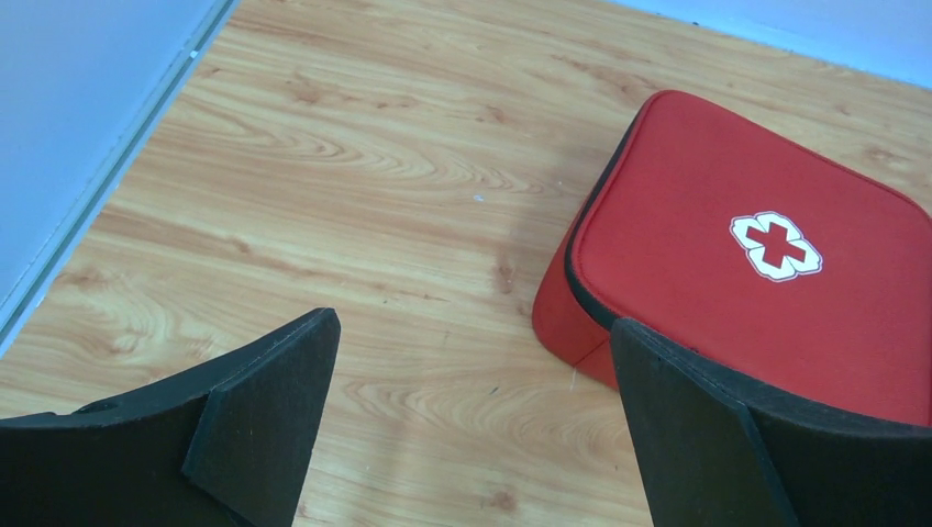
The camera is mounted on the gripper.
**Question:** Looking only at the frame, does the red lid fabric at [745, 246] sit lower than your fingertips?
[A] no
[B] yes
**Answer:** [A] no

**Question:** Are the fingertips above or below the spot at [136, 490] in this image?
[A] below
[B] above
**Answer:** [B] above

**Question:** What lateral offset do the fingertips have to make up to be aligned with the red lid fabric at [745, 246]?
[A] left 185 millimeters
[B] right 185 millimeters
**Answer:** [B] right 185 millimeters

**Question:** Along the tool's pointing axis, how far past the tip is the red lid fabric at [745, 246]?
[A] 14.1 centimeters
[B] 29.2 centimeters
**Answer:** [A] 14.1 centimeters

